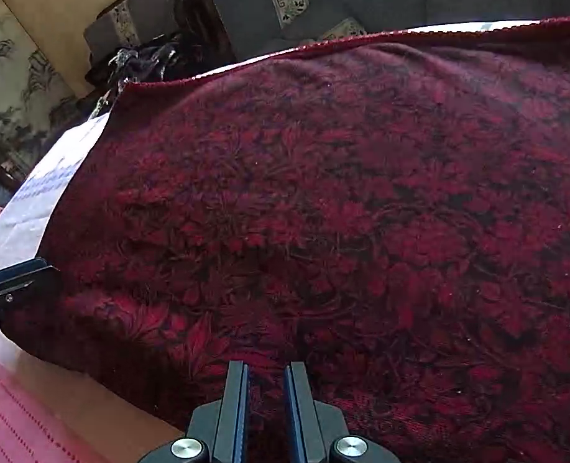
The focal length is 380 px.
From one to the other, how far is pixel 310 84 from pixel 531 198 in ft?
0.442

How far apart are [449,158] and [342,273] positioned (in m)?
0.066

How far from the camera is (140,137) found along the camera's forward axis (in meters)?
0.267

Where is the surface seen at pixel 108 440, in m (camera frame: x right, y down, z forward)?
(-0.094, 0.110, 0.167)

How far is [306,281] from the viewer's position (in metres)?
0.144

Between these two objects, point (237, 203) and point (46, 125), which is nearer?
point (237, 203)

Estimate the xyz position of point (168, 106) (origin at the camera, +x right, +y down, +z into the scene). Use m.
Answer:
(-0.088, -0.098, 0.277)

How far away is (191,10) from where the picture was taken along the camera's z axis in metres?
1.260

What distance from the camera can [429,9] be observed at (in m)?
0.856

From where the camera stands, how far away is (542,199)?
0.397ft

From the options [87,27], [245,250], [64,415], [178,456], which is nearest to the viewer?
[178,456]

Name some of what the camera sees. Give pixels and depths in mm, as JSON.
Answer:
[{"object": "pink cover", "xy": [10, 444], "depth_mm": 182}]

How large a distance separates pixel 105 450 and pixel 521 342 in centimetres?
19.8

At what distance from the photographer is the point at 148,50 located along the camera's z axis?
39.90 inches

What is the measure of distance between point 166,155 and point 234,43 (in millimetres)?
1186

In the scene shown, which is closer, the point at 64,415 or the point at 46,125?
the point at 64,415

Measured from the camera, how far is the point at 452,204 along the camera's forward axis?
0.443 feet

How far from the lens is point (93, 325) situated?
0.179m
